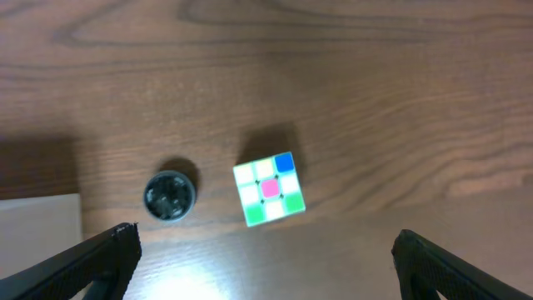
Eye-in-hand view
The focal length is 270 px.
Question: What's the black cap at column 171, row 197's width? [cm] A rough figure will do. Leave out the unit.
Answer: 5

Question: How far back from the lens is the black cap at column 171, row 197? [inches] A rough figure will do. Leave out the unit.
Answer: 11

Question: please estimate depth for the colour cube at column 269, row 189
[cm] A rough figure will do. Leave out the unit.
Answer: 25

